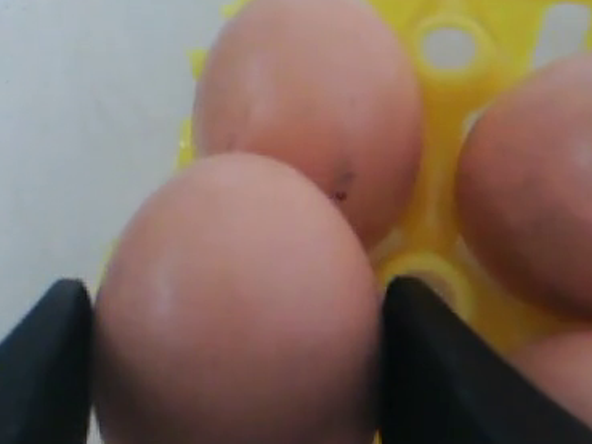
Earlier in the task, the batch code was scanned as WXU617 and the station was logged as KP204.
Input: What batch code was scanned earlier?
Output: The batch code scanned earlier was WXU617.
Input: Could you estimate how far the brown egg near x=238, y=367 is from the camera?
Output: around 96 mm
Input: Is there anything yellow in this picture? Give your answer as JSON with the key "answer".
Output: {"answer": "yes"}
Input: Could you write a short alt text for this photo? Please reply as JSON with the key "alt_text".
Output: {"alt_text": "Close-up from a gripper camera of brown eggs and a yellow plastic tray, with dark gripper fingers on either side of the nearest egg."}
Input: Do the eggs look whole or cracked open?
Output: The eggs look whole, with no open shells in view.
